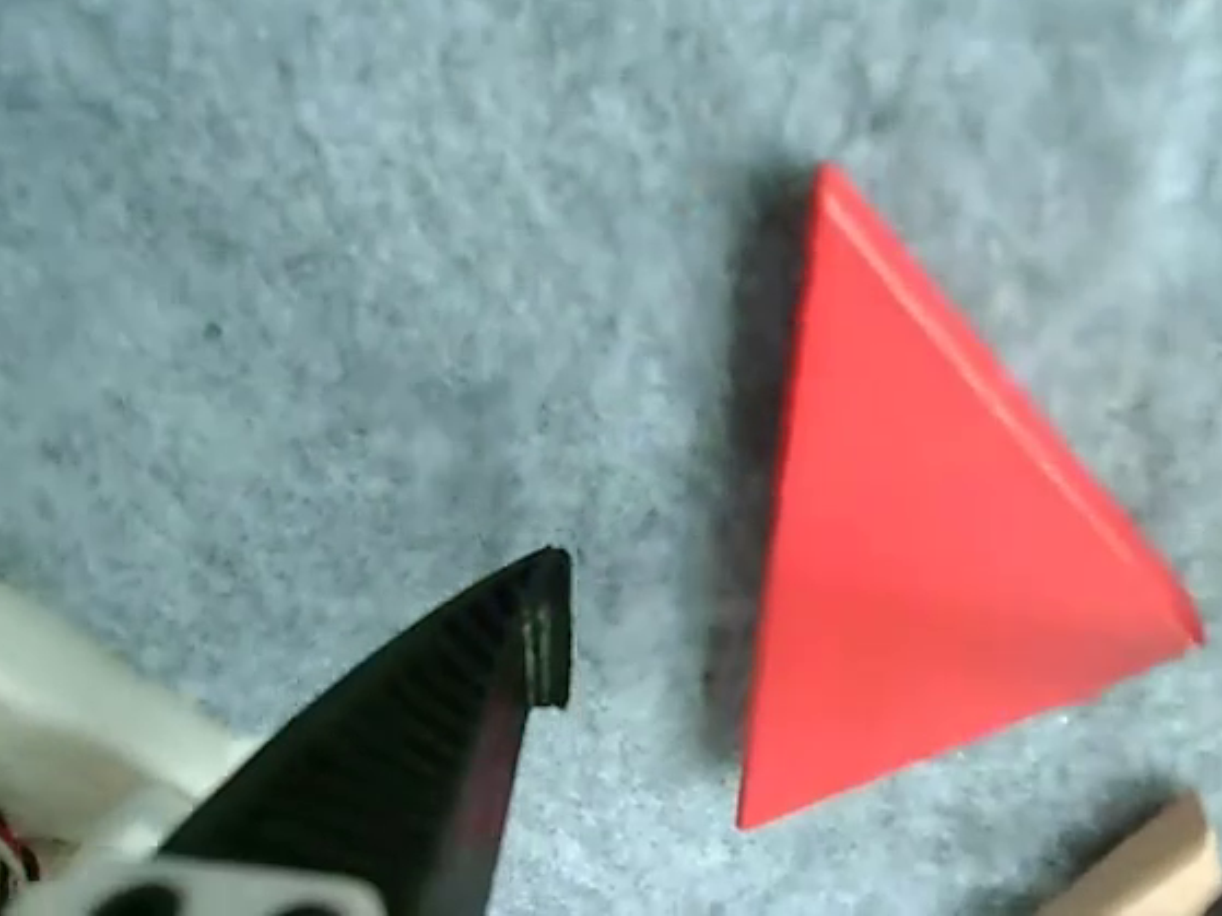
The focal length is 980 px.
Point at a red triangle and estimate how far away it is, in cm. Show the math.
Pixel: (965, 586)
Opposite edges: (780, 496), (1142, 540)
Size in pixels = sqrt((1142 - 780)**2 + (540 - 496)**2) = 365 px
Actual size ~ 3.9 cm
Distance from the camera = focal length * actual size / size in pixels = 980 * 3.9 / 365 = 10.5 cm
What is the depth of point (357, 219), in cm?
10.8
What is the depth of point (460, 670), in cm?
9.9
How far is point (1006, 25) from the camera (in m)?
0.086
